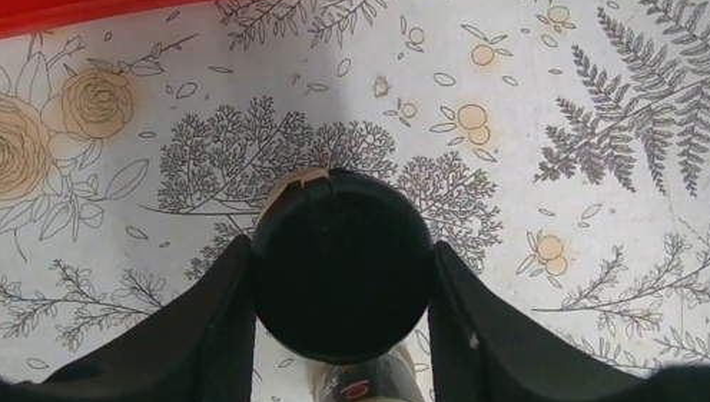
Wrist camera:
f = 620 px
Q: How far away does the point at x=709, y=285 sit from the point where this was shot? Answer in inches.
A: 9.8 inches
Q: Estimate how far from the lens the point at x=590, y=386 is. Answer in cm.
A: 6.8 centimetres
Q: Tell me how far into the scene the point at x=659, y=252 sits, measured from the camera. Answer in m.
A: 0.245 metres
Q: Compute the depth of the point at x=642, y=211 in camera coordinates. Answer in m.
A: 0.244 metres
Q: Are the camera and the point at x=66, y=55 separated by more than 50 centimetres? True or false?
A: false
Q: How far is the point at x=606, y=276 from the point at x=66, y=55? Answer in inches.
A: 8.9 inches
